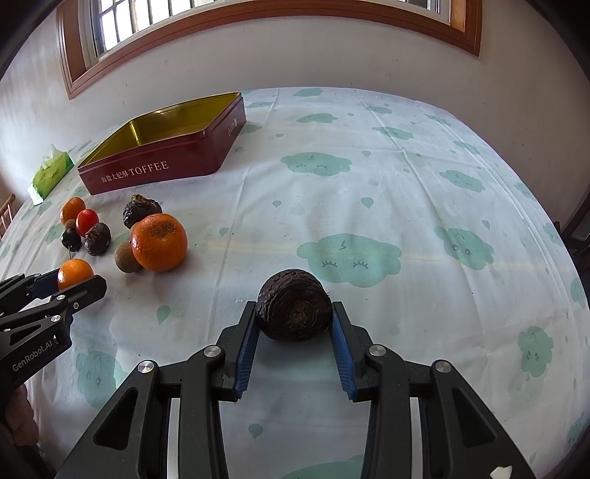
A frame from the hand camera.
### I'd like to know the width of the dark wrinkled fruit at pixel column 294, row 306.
The real-world width of the dark wrinkled fruit at pixel column 294, row 306 is close to 0.037m.

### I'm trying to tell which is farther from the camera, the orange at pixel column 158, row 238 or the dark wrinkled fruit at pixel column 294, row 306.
In this photo, of the orange at pixel column 158, row 238 and the dark wrinkled fruit at pixel column 294, row 306, the more distant one is the orange.

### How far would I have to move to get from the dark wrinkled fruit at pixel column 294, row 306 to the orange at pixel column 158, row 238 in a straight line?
The orange at pixel column 158, row 238 lies at a distance from the dark wrinkled fruit at pixel column 294, row 306 of about 0.099m.

